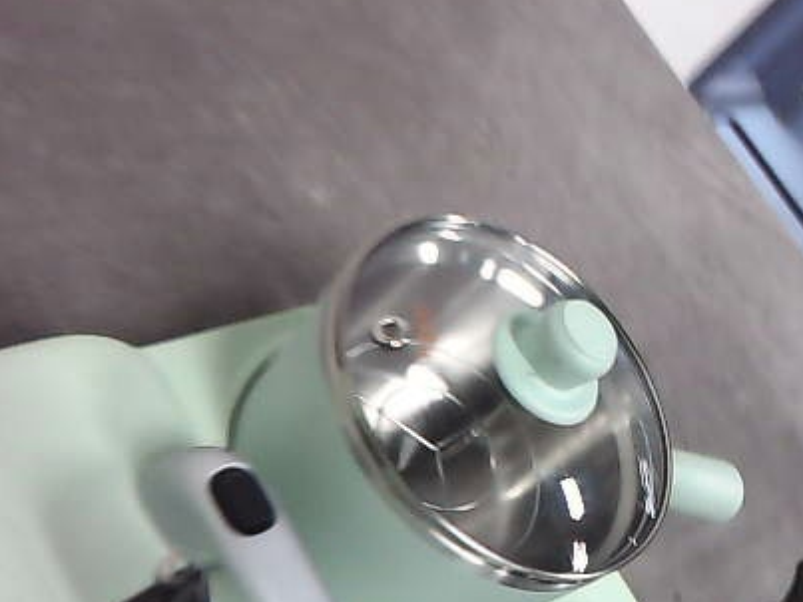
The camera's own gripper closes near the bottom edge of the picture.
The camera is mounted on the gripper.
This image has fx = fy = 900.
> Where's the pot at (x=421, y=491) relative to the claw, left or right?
Left.
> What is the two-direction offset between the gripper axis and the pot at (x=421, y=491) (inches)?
1.2 in to the left; 3.0 in down.
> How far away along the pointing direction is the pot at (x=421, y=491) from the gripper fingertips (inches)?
~6.8 in.
